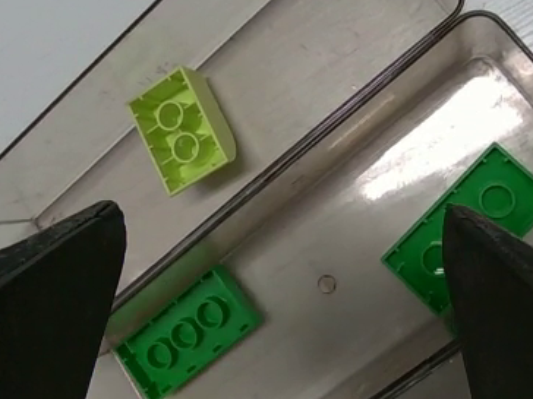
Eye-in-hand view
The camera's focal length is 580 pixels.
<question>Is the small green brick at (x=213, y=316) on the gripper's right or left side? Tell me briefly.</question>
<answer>Looks like left.</answer>
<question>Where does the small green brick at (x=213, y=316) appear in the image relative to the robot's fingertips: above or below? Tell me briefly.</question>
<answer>The small green brick at (x=213, y=316) appears below the robot's fingertips in the image.</answer>
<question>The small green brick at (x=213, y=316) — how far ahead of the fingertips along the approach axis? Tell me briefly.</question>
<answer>0.9 inches or so.</answer>
